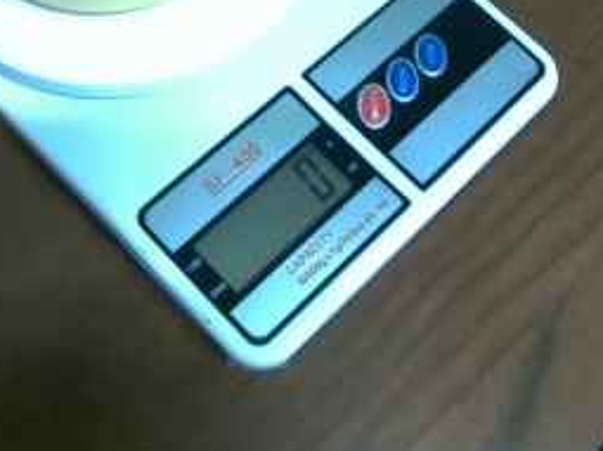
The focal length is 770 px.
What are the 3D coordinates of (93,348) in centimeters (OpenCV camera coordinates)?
(-6.4, 3.8, 23.4)

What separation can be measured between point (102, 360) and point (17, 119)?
8.2 centimetres

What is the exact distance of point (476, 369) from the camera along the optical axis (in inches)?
9.47

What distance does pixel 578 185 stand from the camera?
0.880 feet

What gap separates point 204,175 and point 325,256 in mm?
45

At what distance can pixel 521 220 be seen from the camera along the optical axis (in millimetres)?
261

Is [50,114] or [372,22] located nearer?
[50,114]

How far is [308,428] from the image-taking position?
0.753ft

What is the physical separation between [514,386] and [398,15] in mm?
127

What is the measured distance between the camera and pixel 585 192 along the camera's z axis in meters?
0.268

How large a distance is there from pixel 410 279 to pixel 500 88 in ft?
0.237

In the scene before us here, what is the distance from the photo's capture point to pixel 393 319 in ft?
0.803

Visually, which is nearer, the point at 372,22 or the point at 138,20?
the point at 138,20

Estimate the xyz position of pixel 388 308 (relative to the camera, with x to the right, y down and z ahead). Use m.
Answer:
(0.027, 0.026, 0.246)

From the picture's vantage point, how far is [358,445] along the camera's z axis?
0.229 meters

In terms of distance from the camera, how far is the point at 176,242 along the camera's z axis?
229mm

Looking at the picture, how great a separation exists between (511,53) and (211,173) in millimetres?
113

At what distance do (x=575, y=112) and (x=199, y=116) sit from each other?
13.5 centimetres

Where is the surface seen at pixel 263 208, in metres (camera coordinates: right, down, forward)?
(-0.012, -0.005, 0.237)

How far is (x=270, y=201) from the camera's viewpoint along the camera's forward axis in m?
0.238
